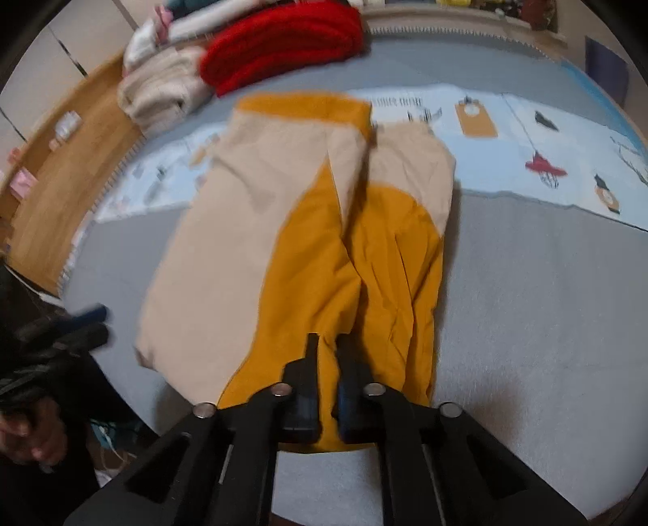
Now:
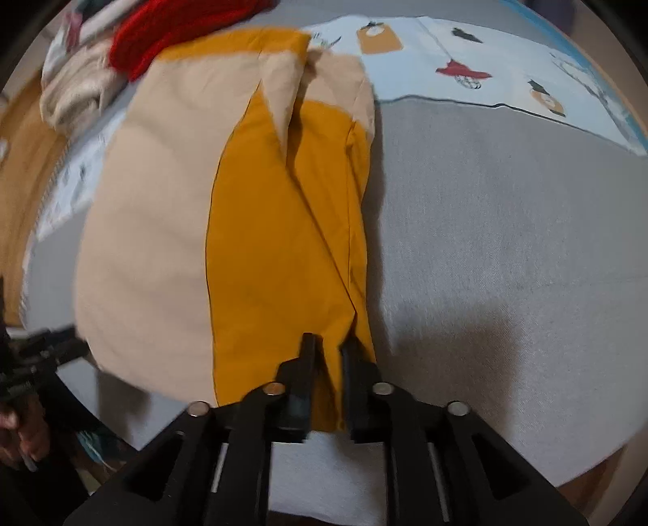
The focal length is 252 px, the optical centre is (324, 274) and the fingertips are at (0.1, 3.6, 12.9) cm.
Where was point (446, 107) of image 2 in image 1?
[532, 207]
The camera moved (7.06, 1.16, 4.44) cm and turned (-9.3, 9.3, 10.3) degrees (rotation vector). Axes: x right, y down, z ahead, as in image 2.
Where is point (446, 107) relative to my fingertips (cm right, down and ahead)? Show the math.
Same point in image 1: (532, 207)
Lens distortion: too large to triangulate
Estimated depth ≈ 19.2 cm
Right of the camera ≈ 12.5 cm
Down from the camera ≈ -17.2 cm
Offset = (right, down, depth) - fingertips = (12.5, -17.2, 19.2) - (0.1, 3.6, 12.9) = (12.4, -20.8, 6.3) cm
Between the fingers? no
